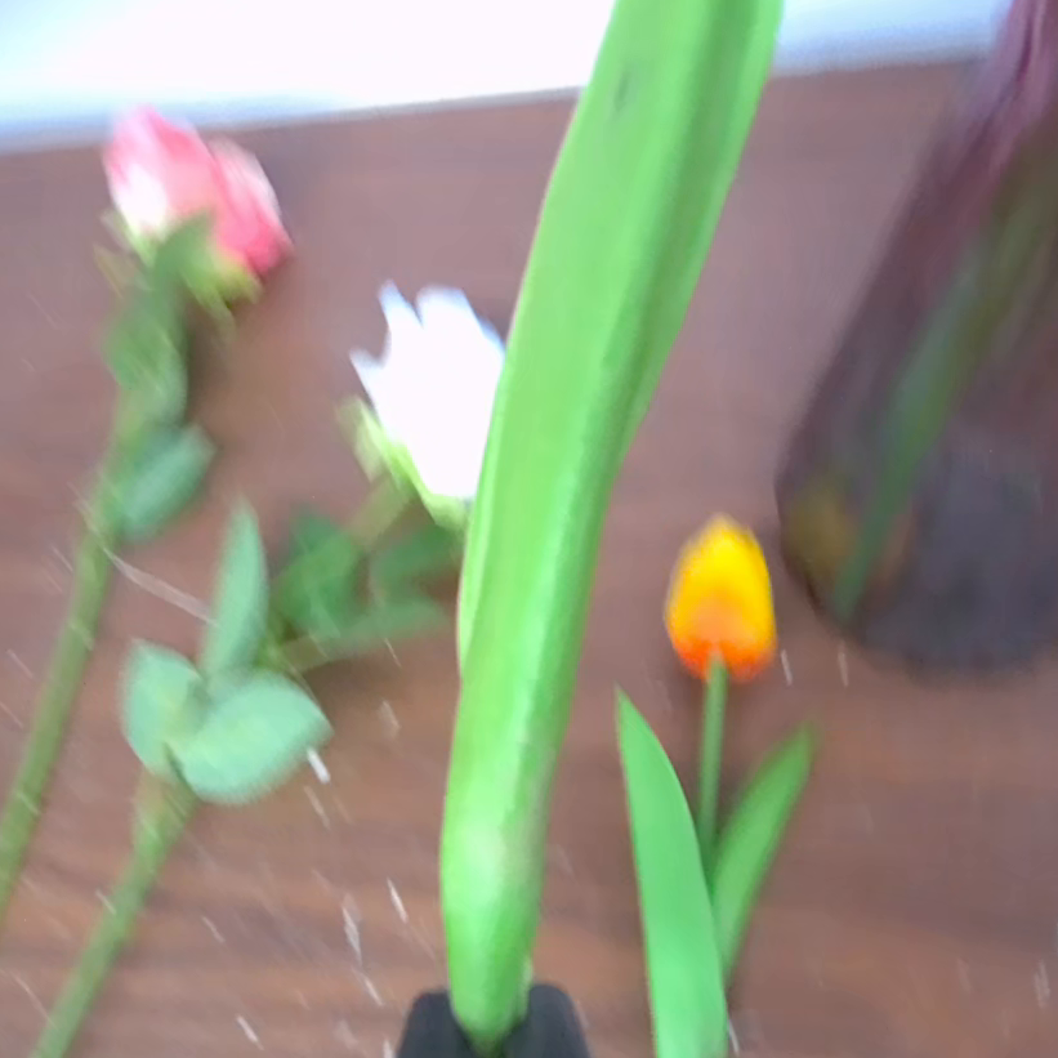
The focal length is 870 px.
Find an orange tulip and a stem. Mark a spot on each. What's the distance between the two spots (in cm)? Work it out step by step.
Orange tulip: pixel (717, 617), depth ≈ 28.2 cm
Stem: pixel (168, 806), depth ≈ 31.0 cm
Gap across the image ≈ 19.8 cm
Depth gap = 31.0 − 28.2 = 2.8 cm
Distance = √(gap across the image² + depth gap²) = √(19.8² + 2.8²) = 20.0 cm
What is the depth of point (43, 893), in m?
0.302
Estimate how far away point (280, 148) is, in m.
0.501
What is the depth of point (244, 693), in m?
0.301
